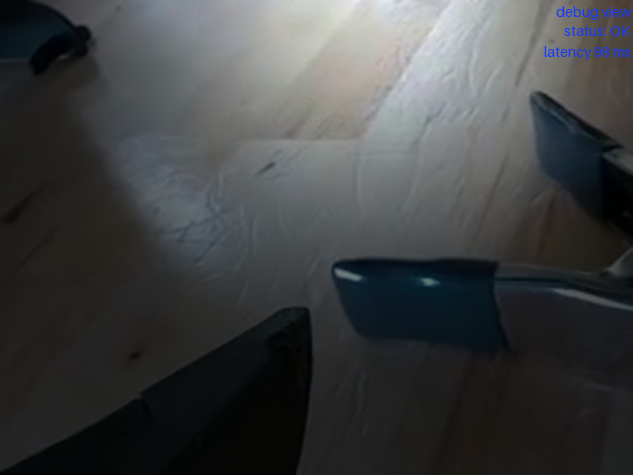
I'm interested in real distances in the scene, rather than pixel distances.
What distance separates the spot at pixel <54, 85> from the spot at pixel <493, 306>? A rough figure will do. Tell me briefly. Straight line: 27 centimeters.
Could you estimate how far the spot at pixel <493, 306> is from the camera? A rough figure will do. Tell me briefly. The camera is 13 centimeters from the spot at pixel <493, 306>.
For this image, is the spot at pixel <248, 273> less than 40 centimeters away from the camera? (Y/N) Y.
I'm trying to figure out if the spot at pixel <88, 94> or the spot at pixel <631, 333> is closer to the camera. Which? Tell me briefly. The spot at pixel <631, 333> sits closer.
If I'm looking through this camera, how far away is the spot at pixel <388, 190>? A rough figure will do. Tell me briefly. Roughly 20 centimeters from the viewpoint.
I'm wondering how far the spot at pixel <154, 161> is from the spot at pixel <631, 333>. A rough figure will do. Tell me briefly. About 18 centimeters, straight-line.
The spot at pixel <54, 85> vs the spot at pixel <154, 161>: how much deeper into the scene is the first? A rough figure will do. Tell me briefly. I'd say 9 centimeters.
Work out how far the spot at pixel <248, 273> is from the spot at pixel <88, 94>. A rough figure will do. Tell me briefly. Close to 17 centimeters.
